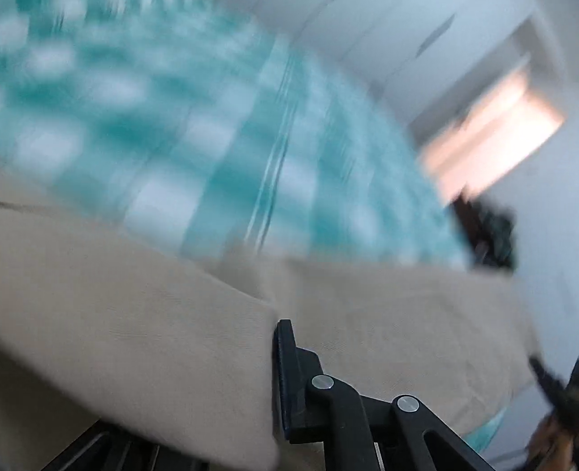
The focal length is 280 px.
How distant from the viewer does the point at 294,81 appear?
2.816 feet

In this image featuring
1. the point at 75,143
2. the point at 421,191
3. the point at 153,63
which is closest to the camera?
the point at 75,143

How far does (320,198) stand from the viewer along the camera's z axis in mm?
512

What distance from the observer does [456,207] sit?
1.893 meters

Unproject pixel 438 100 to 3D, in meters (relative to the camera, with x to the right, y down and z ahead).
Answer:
(1.362, -1.225, 2.019)

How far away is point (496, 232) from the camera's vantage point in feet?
5.514

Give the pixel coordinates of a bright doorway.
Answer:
[490,136]

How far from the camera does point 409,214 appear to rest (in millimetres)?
778

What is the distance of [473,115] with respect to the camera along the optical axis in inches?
80.94

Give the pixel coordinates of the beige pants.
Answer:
(141,329)

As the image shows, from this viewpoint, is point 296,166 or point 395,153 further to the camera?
point 395,153

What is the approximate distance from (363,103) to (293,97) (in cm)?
72.4

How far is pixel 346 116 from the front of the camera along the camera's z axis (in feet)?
3.094

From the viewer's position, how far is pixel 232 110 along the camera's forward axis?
1.652 ft

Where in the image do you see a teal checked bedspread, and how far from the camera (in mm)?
(141, 95), 371 mm

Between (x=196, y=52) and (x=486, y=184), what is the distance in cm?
271.9

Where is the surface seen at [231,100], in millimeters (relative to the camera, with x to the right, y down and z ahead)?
(-114, -285, 525)

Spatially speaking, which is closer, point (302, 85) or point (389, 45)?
point (302, 85)

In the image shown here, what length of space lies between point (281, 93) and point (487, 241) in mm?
1865

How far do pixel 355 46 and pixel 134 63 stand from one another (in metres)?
1.966
